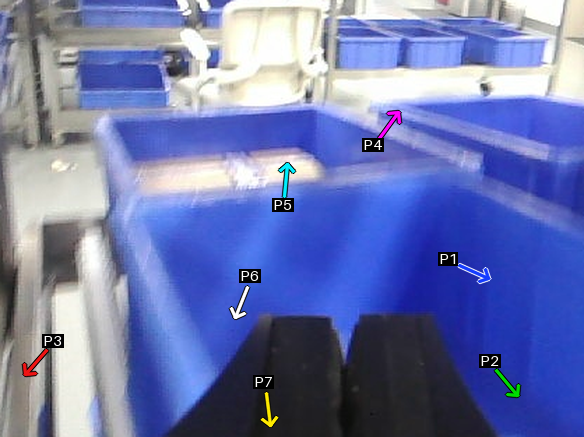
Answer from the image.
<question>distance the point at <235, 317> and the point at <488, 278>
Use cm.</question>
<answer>23.0 cm</answer>
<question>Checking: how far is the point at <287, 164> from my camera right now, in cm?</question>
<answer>100.0 cm</answer>
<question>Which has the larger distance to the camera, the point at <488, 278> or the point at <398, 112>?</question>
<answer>the point at <398, 112></answer>
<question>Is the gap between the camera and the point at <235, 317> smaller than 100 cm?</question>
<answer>yes</answer>
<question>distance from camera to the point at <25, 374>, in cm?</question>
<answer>70.1 cm</answer>
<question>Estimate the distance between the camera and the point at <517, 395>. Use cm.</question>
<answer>59.0 cm</answer>
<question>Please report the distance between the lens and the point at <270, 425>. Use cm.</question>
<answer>9.3 cm</answer>
